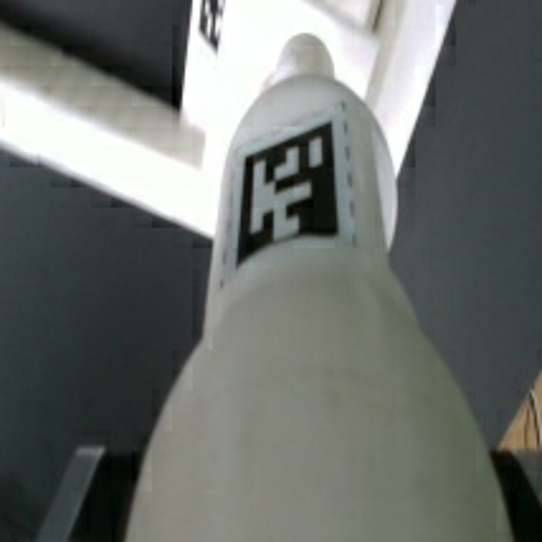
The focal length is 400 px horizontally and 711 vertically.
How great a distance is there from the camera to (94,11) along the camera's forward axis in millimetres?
206

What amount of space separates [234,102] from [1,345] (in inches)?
8.29

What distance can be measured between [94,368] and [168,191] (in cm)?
13.1

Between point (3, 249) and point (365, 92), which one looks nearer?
point (365, 92)

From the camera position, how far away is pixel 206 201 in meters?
0.21

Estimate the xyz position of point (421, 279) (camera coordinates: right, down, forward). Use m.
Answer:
(0.100, 0.003, 0.265)

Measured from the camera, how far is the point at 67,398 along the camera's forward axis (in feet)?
1.00

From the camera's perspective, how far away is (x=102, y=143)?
0.20 metres

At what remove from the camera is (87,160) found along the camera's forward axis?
0.662ft

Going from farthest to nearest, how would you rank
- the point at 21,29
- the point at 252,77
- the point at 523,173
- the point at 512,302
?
the point at 512,302 → the point at 523,173 → the point at 21,29 → the point at 252,77

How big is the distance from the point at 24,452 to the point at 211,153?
0.785 feet

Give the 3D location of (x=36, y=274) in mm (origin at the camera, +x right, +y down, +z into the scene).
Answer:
(-152, 1, 264)

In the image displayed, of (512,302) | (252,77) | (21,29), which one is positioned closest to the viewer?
(252,77)

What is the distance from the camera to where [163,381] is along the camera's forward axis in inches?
11.77

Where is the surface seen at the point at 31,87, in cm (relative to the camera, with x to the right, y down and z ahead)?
(-11.6, -5.0, 19.5)

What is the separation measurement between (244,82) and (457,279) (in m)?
0.17

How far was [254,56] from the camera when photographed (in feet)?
0.60

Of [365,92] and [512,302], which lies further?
[512,302]

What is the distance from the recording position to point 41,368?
0.29 metres

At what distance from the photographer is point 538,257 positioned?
0.26m

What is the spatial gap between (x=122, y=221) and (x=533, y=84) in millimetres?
242

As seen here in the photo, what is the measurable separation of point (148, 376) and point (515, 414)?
0.920ft

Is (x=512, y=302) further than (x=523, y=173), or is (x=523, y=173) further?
(x=512, y=302)
